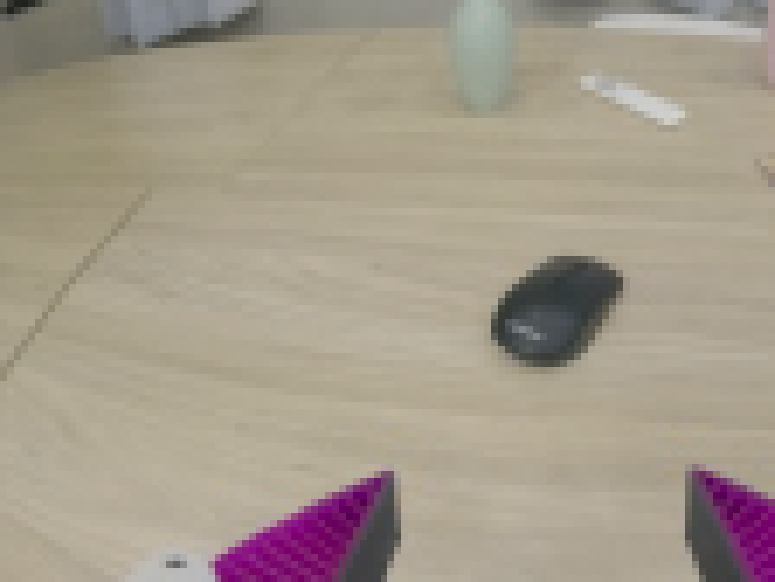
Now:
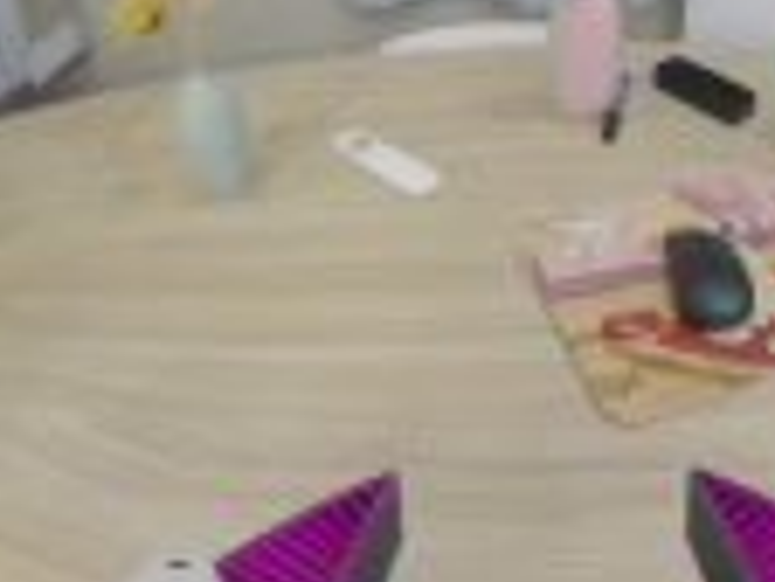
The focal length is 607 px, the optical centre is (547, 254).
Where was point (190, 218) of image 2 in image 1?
[447, 122]
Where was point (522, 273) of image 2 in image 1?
[768, 184]
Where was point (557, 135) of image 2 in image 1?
[768, 100]
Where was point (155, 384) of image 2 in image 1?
[439, 236]
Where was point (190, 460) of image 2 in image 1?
[489, 292]
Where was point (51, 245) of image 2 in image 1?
[281, 134]
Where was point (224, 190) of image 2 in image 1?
[485, 102]
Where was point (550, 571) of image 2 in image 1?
out of view
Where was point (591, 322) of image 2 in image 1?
out of view
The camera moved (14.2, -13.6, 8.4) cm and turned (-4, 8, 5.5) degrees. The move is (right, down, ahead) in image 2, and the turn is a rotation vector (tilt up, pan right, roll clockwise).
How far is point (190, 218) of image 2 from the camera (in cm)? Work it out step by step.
Same point in image 1: (447, 122)
Lens distortion: too large to triangulate
Depth ≈ 52.5 cm
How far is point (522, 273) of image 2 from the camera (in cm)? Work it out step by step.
Same point in image 1: (768, 184)
Lens distortion: too large to triangulate
Depth ≈ 47.9 cm
